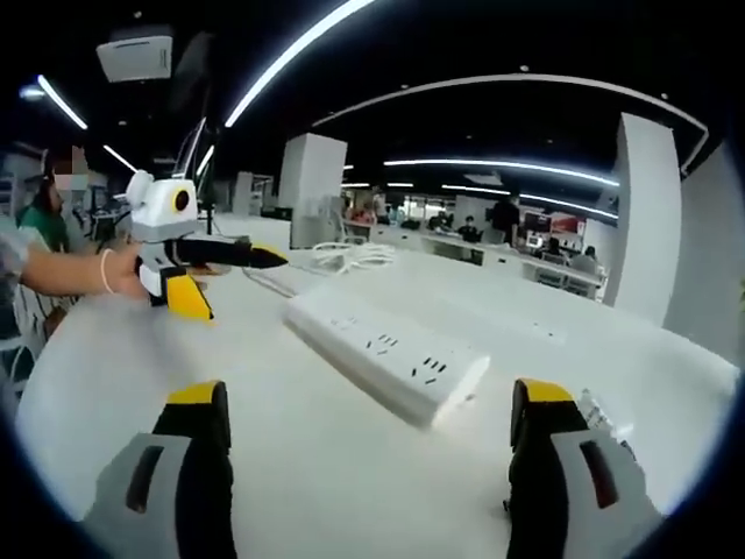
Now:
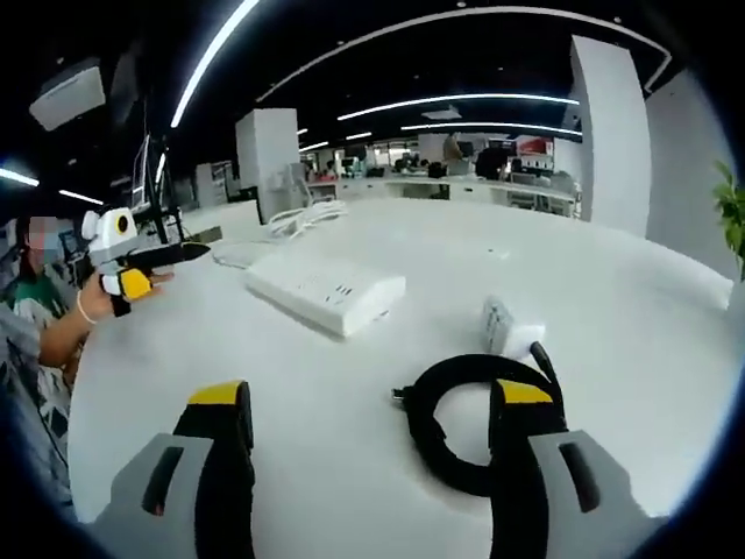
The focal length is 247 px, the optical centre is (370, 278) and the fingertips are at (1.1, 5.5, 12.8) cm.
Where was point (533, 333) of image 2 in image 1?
[625, 434]
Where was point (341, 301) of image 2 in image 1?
[433, 379]
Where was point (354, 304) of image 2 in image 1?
[453, 389]
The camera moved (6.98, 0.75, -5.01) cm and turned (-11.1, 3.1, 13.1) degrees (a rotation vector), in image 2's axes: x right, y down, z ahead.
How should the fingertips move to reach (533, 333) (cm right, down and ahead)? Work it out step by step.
Match in image 1: (625, 434)
Lens distortion: too large to triangulate
Depth by eye ≈ 13.6 cm
Right of the camera ≈ 11.0 cm
Down from the camera ≈ 3.7 cm
From the fingertips = (right, down, depth) - fingertips = (11.0, 3.7, 13.6) - (1.1, 5.5, 12.8) = (9.9, -1.8, 0.8) cm
Would the fingertips close on that exact spot? no
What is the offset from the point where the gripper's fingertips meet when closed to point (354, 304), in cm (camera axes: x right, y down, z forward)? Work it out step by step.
Match in image 1: (453, 389)
Lens distortion: too large to triangulate
Depth by eye ≈ 20.4 cm
Right of the camera = (x - centre x) · depth / focal length = (354 - 370) · 20.4 / 247 = -1.3 cm
Down from the camera = (y - centre y) · depth / focal length = (304 - 278) · 20.4 / 247 = 2.1 cm
From the fingertips = (right, down, depth) - fingertips = (-1.3, 2.1, 20.4) - (1.1, 5.5, 12.8) = (-2.4, -3.4, 7.6) cm
Would the fingertips close on that exact spot? no
